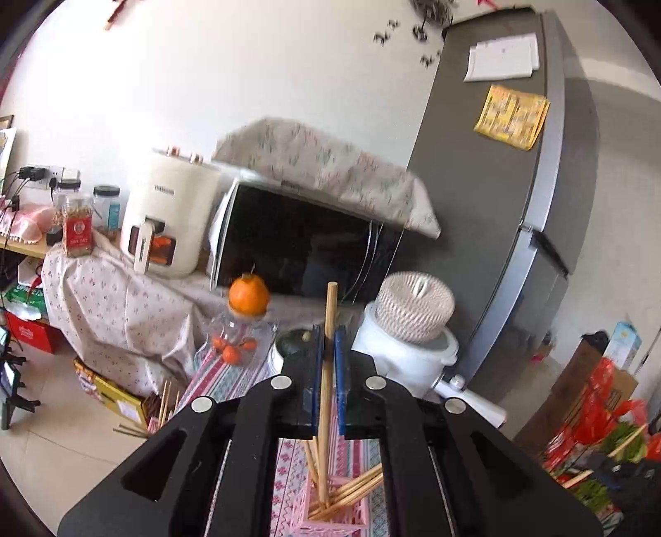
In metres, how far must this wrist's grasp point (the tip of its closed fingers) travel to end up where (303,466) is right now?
0.35

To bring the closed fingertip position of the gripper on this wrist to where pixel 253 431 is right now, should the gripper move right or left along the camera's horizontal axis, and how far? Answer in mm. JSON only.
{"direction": "left", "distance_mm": 18}

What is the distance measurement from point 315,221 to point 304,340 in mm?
260

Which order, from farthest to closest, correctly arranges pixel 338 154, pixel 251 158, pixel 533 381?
pixel 533 381
pixel 338 154
pixel 251 158

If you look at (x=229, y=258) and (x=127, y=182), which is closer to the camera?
(x=229, y=258)

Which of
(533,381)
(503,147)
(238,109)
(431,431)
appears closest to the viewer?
(431,431)

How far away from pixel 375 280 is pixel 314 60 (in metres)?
0.78

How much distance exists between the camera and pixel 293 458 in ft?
1.09

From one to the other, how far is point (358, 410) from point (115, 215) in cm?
80.4

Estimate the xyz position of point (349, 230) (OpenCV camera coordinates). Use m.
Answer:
(0.047, -0.095, 0.613)

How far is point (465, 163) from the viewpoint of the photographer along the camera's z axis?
69.5cm

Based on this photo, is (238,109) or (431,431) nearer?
(431,431)

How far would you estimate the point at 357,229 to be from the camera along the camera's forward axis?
2.033 feet

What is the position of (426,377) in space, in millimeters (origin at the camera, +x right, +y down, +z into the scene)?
(202, 224, 472)

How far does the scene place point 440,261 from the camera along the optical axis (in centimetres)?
75.5

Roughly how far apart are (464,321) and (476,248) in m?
0.21

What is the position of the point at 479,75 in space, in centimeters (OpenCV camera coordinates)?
(54.5, -70.9, 60.2)

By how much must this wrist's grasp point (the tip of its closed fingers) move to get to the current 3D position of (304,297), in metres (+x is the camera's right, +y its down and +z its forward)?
(-0.065, 0.035, 0.518)

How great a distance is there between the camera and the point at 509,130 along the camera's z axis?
0.53m

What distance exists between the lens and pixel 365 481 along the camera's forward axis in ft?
0.74

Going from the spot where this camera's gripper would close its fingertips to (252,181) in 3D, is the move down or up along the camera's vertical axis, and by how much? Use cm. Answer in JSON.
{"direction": "up", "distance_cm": 21.4}

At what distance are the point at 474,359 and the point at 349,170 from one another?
0.58 meters

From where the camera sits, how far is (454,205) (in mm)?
729

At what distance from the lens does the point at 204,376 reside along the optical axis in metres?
0.43

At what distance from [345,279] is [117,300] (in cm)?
58.9

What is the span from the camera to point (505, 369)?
29.15 inches

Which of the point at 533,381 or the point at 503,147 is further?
the point at 533,381
